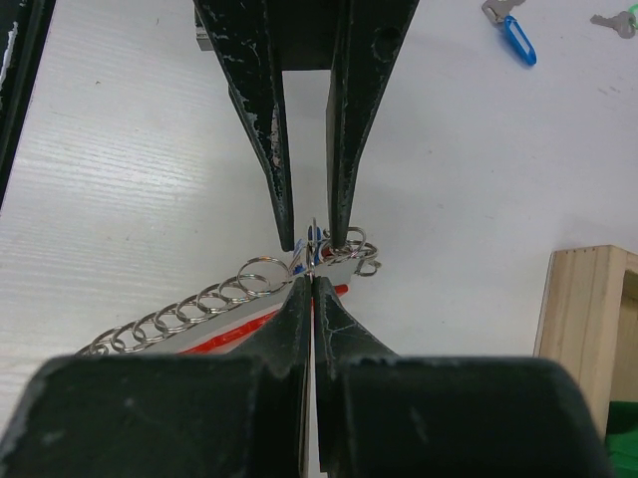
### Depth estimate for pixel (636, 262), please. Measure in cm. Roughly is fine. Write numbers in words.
Twenty-seven centimetres.

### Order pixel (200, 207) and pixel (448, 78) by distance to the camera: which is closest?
Pixel (200, 207).

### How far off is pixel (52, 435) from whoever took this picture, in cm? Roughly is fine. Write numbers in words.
Three centimetres.

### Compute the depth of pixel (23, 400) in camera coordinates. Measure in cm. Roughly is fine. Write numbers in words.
Three centimetres.

